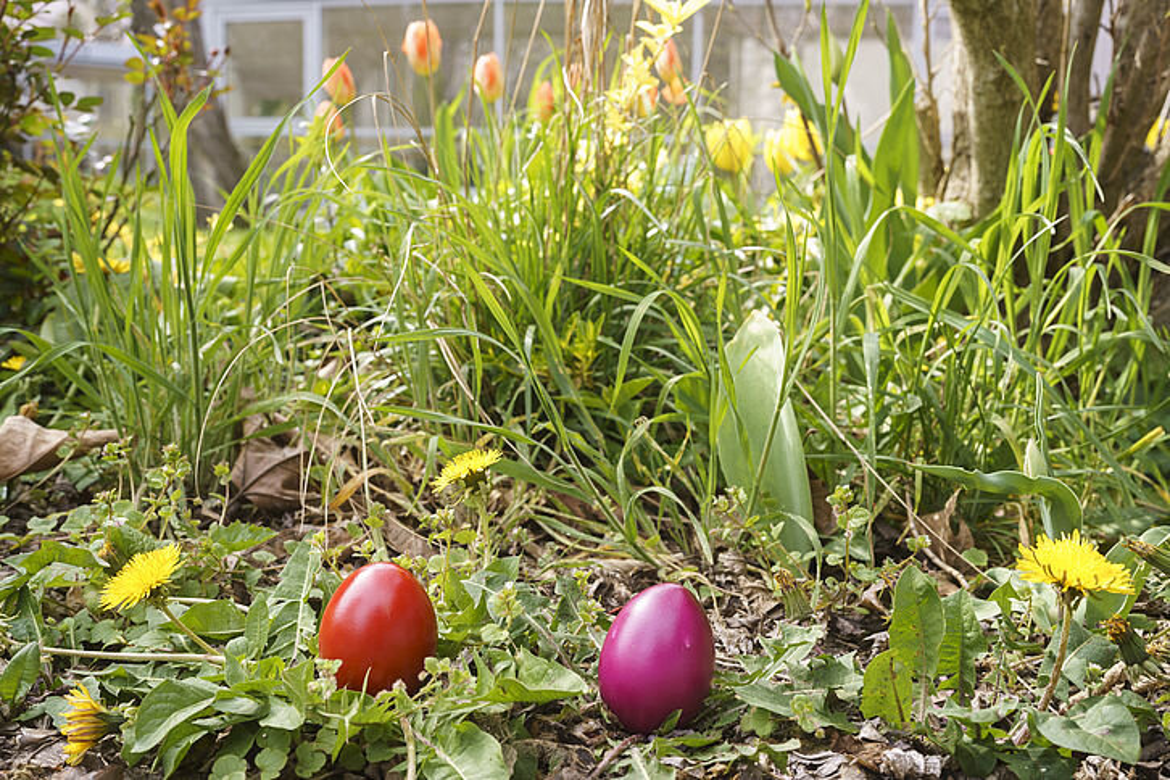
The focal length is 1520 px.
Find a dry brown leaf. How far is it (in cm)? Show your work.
Location: (269, 474)
Edge pixels: (234, 464), (300, 482)
Size in pixels = √((300 - 234)² + (482 - 464)²) = 68 px
Actual size ≈ 3.8 cm
Distance from the camera = focal length · actual size / size in pixels = 1520 · 3.8 / 68 = 84.9 cm
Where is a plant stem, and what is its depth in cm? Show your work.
Location: (134, 656)
Edge pixels: (41, 651), (223, 659)
Size in pixels = √((223 - 41)² + (659 - 651)²) = 182 px
Actual size ≈ 7.4 cm
Distance from the camera = focal length · actual size / size in pixels = 1520 · 7.4 / 182 = 61.8 cm
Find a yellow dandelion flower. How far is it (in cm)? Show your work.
Location: (1072, 566)
Edge pixels: (1020, 553), (1132, 580)
Size in pixels = √((1132 - 1020)² + (580 - 553)²) = 115 px
Actual size ≈ 4.1 cm
Distance from the camera = focal length · actual size / size in pixels = 1520 · 4.1 / 115 = 54.2 cm
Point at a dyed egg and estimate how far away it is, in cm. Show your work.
Location: (658, 658)
Edge pixels: (637, 732), (679, 585)
Size in pixels = √((679 - 637)² + (732 - 585)²) = 153 px
Actual size ≈ 6.1 cm
Distance from the camera = focal length · actual size / size in pixels = 1520 · 6.1 / 153 = 60.6 cm
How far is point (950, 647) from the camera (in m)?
0.613
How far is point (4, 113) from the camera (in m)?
1.075
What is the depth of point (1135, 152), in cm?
109.1
